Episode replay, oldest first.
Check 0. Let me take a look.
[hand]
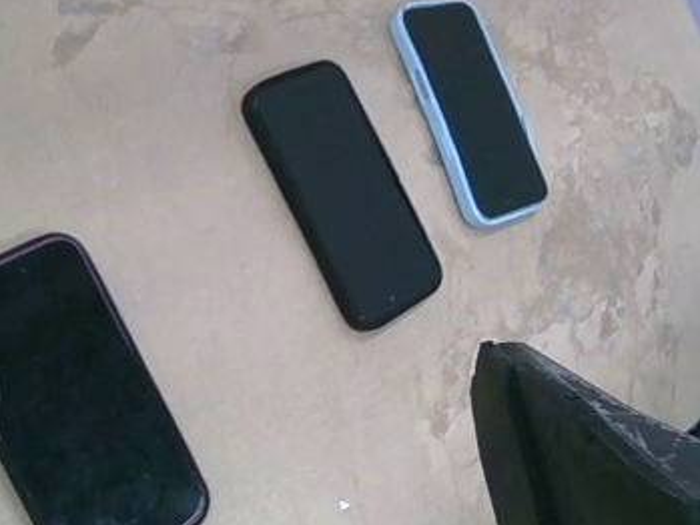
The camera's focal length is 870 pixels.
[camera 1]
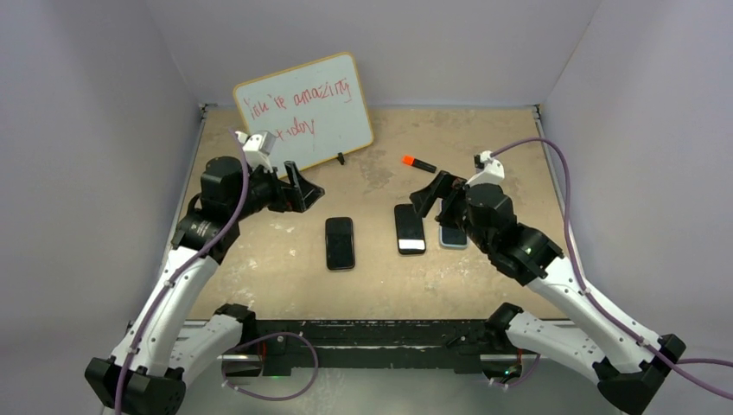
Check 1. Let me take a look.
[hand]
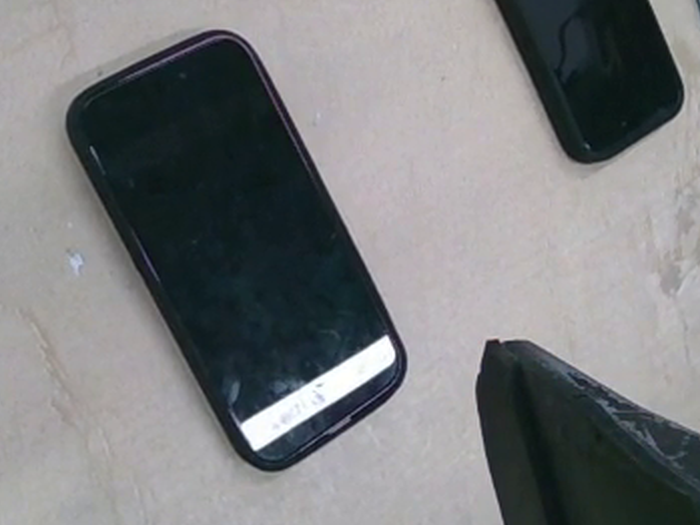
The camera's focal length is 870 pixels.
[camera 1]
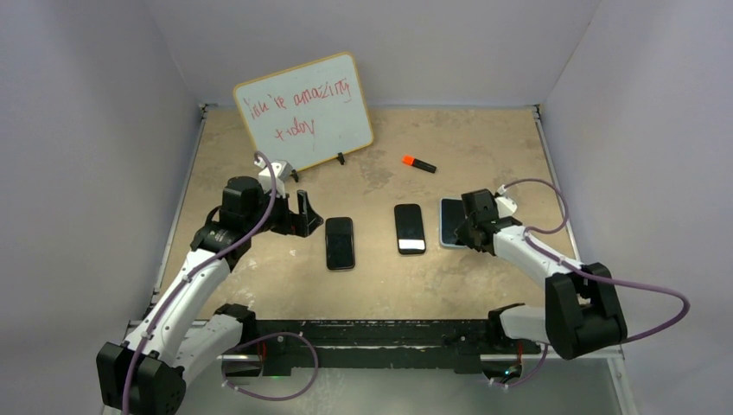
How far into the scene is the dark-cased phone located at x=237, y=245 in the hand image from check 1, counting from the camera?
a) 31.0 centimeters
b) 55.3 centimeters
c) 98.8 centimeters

a

